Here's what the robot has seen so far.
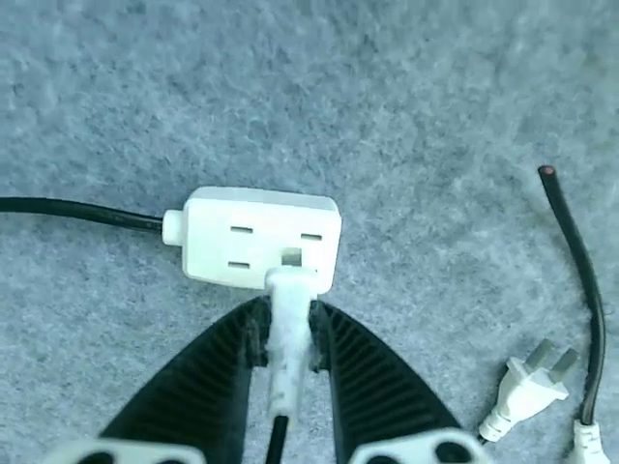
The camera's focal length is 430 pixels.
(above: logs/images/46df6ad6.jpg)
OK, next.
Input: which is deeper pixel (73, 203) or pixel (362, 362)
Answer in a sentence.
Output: That's pixel (73, 203).
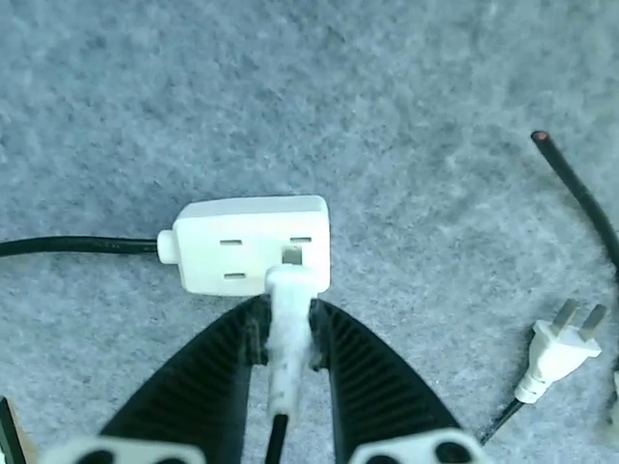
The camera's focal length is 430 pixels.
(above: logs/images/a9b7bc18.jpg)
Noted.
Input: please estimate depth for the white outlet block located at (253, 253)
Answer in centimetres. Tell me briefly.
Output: 13.7 centimetres.
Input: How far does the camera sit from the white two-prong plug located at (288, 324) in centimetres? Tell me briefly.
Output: Close to 11.8 centimetres.
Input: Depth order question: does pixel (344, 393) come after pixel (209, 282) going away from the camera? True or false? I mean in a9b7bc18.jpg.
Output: false
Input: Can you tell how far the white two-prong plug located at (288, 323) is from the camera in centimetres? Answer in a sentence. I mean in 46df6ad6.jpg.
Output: I'd say 11.9 centimetres.
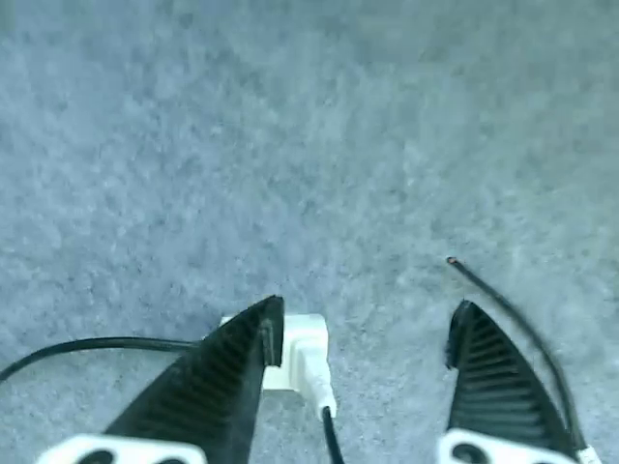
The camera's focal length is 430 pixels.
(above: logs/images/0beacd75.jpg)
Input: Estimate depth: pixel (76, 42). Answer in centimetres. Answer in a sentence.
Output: I'd estimate 18.3 centimetres.
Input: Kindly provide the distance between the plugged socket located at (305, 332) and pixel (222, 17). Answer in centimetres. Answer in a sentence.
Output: It's about 13.7 centimetres.
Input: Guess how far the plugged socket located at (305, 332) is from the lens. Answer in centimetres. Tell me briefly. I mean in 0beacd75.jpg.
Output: Around 19.2 centimetres.
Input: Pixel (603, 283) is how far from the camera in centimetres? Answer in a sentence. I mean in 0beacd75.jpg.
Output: Its depth is about 20.4 centimetres.
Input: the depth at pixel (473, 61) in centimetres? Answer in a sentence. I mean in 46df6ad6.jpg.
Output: It's roughly 13.6 centimetres from the lens.
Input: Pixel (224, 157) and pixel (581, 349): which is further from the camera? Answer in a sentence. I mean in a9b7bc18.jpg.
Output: The more distant is pixel (581, 349).
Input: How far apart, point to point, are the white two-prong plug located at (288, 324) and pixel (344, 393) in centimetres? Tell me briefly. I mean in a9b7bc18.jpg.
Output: Approximately 3.0 centimetres.
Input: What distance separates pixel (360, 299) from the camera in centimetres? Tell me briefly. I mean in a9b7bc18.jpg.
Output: 17.1 centimetres.
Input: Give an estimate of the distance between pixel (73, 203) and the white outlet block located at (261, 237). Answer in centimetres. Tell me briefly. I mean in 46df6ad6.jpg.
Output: approx 6.7 centimetres
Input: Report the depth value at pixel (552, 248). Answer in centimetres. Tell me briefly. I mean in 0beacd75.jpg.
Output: Approximately 20.1 centimetres.
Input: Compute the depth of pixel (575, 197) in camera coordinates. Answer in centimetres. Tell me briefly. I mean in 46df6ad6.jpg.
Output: Depth: 15.4 centimetres.
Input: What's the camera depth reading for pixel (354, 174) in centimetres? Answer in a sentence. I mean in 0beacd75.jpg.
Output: It's about 19.4 centimetres away.
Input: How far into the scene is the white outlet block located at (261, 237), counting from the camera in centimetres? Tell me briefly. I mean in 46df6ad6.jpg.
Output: Somewhere near 13.7 centimetres.
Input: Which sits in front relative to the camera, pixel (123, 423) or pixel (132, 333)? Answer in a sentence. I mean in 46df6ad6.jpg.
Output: Pixel (123, 423) is closer to the camera.
